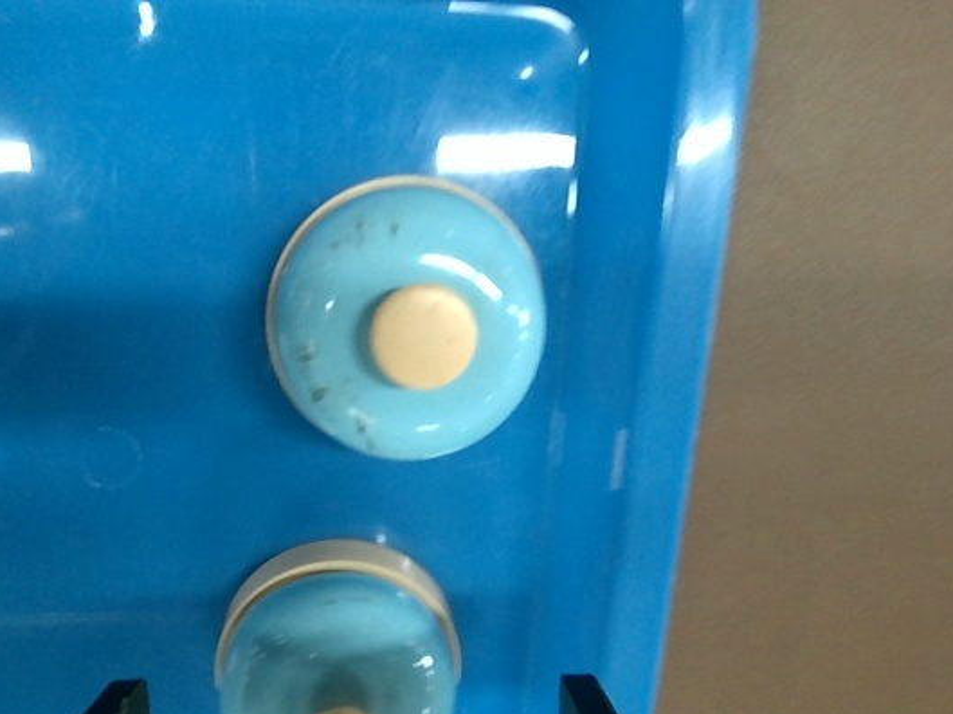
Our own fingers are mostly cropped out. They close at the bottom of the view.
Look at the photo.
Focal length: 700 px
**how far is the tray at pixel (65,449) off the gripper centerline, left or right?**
73 millimeters to the left

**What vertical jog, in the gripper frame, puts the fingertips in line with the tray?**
55 millimeters up

